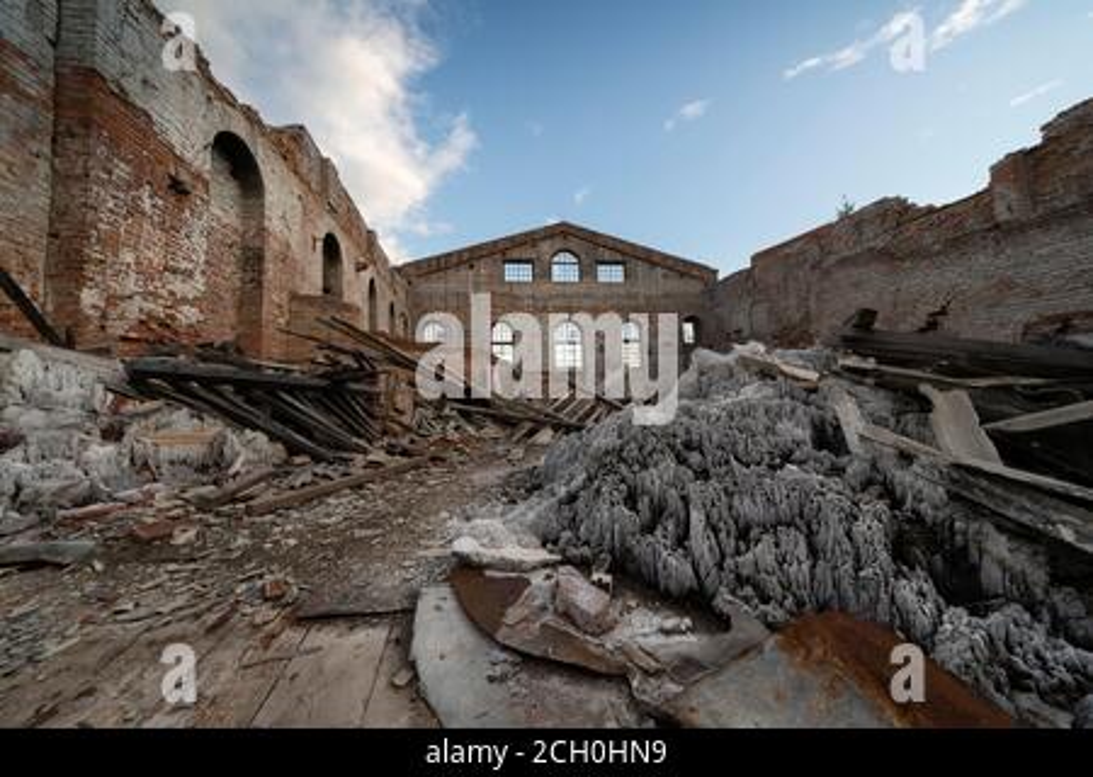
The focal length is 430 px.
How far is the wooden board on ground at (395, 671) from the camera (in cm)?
116.2
